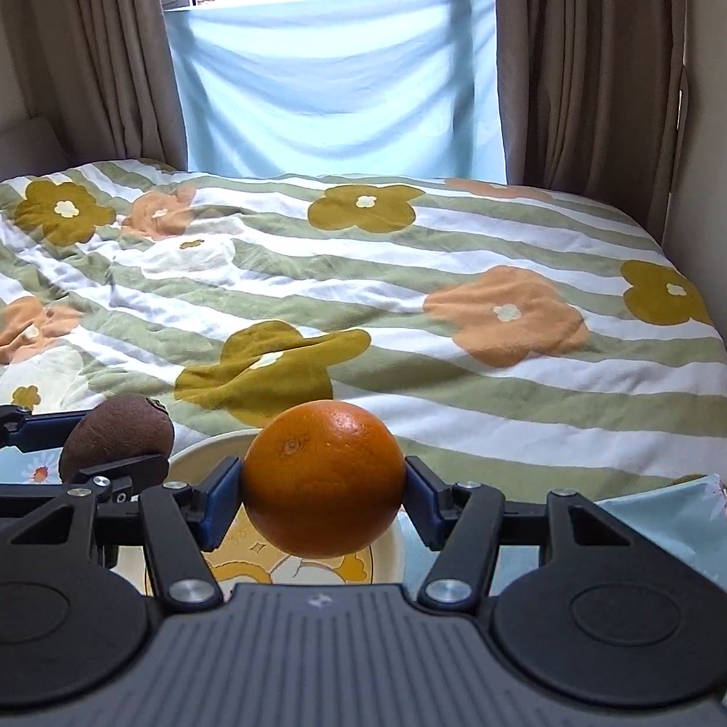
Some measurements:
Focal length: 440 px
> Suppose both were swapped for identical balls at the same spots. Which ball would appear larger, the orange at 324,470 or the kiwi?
the orange
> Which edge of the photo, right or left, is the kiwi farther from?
right
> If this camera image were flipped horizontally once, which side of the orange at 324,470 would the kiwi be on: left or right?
right
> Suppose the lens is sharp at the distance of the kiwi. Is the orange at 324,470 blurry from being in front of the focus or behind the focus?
in front of the focus
